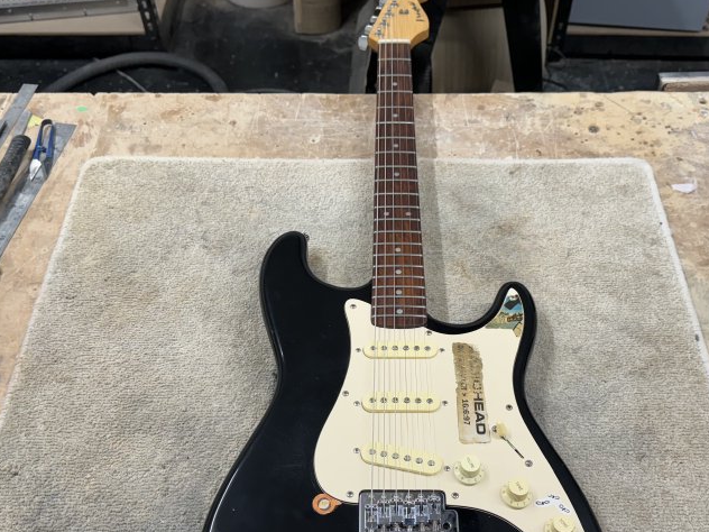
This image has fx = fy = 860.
Prompt: How far off is the guitar string at column 374, row 306 from whoever took this picture in centimetres? Tell me briefly.
Response: 85.9 cm, roughly.

Prompt: camera to the metal ruler at column 26, row 3 distance pls
In centimetres, please. Answer in a sentence.
Response: It's roughly 163.6 cm from the lens.

Prompt: Which is at less depth: the spot at pixel column 74, row 246 or the spot at pixel column 172, row 437? Answer in a sentence.
Response: The spot at pixel column 172, row 437 is nearer.

Prompt: At what distance from the camera does the black electric guitar at column 397, row 476 appear in centimetres? Answer in a sentence.
Response: The camera is 74.6 cm from the black electric guitar at column 397, row 476.

Prompt: If you measured straight from the metal ruler at column 26, row 3 to the guitar string at column 374, row 306 with a ruler, what would you get in centimetres? Tell me briefly.
Response: Approximately 119.8 cm.

Prompt: What's the z-distance of the spot at pixel column 148, row 355 from the camera in centimetres? Tell me briefly.
Response: Approximately 91.1 cm.

Prompt: What's the length of the vector from the spot at pixel column 148, row 355 to the black electric guitar at column 397, row 476 in centimetres? Answer in a sentence.
Response: That's roughly 32.8 cm.

